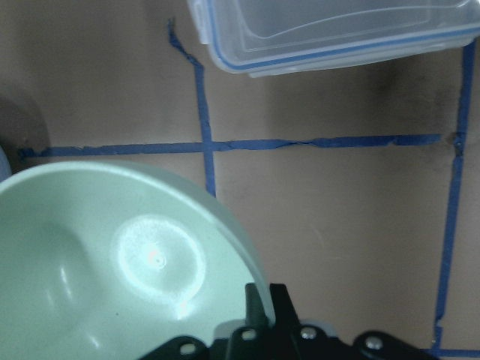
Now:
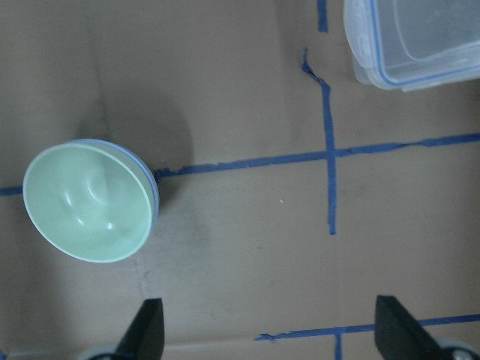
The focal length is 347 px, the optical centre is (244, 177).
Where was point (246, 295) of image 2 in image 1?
hidden
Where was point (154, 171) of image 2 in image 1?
[16, 150]
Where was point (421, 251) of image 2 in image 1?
[312, 267]
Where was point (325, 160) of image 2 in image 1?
[201, 154]
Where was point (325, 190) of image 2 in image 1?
[201, 187]
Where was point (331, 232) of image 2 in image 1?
hidden
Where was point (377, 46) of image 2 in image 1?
[211, 16]
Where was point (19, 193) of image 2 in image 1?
out of view
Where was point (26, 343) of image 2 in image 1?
out of view
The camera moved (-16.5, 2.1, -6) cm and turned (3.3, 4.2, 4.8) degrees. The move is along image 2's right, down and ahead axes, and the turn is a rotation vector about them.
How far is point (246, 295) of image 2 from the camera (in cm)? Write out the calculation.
In image 1: hidden, so can't triangulate
Depth ≈ 45.0 cm
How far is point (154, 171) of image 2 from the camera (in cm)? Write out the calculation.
In image 1: (16, 150)
Lens distortion: small
Corrected for the turn = (16, 150) rotated by (-3.3, -4.2, -4.8) degrees = (-23, 190)
Shift in x = -23 - 154 = -177 px
Pixels from centre = -23 - 244 = -267 px
Depth = (focal length * move right - pixels from centre * move ahead) / shift = (347 * (-16.5) - (-267) * (-6)) / (-177) = (-5725.5 - 1602) / (-177) = -7327.5 / (-177) = 41.4 cm
